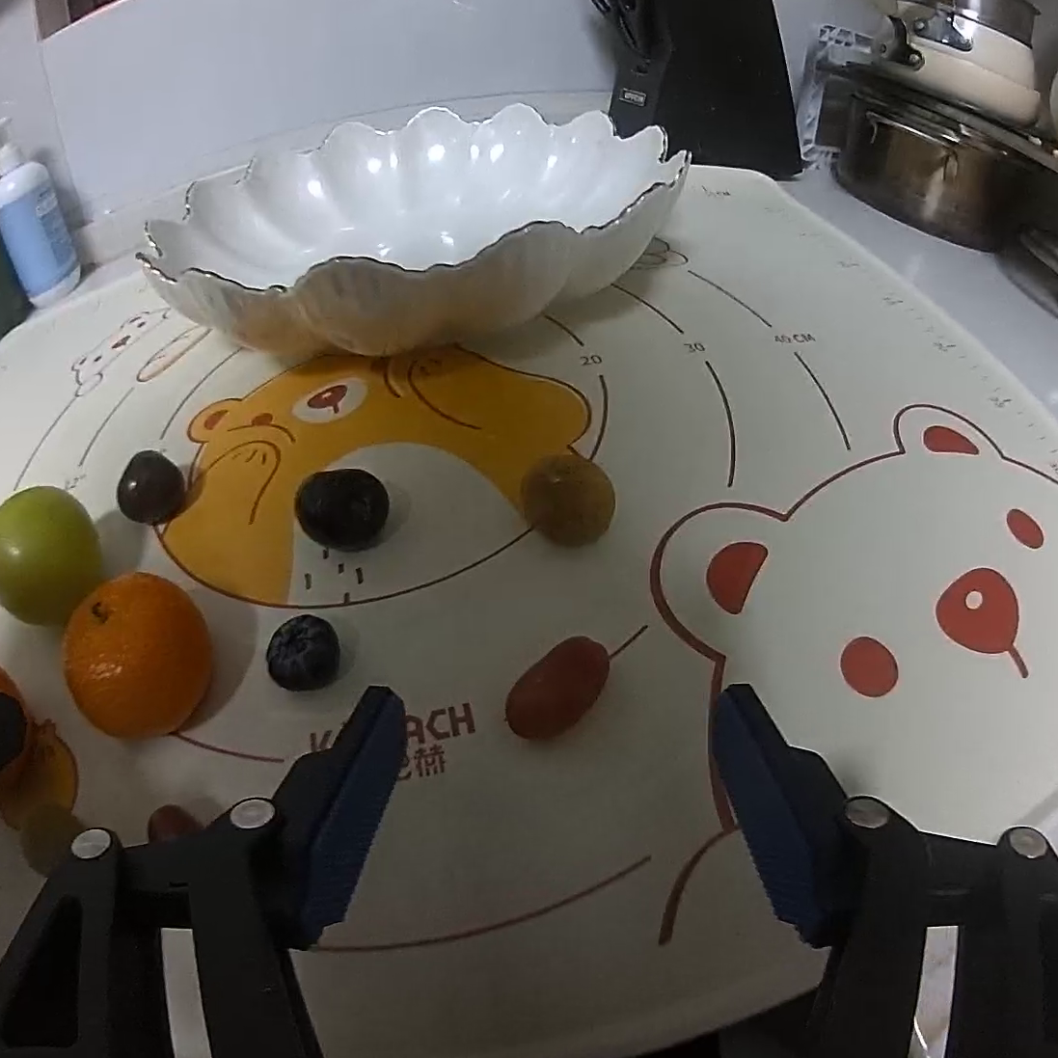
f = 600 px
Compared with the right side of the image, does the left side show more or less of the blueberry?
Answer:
more
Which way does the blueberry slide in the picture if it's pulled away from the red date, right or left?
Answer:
left
